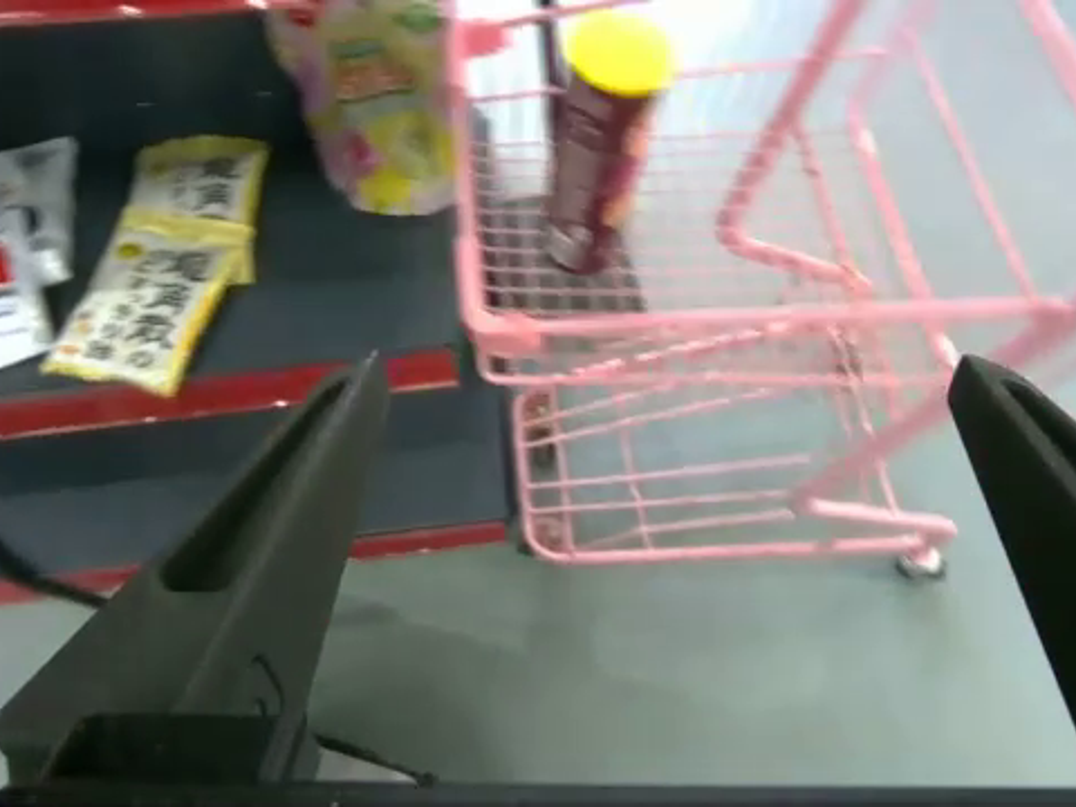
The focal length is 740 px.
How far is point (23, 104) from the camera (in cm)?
74.7
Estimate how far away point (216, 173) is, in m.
0.772
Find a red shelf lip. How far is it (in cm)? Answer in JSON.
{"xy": [101, 406], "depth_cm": 70.0}
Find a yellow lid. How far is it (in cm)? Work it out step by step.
Position in the image: (619, 48)
Edge pixels: (568, 53), (671, 53)
Apparent size = 671 − 568 = 103 px
Actual size ≈ 6.6 cm
Distance from the camera = focal length × actual size / apparent size = 740 × 6.6 / 103 = 47.4 cm
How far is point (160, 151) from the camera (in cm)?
78.9
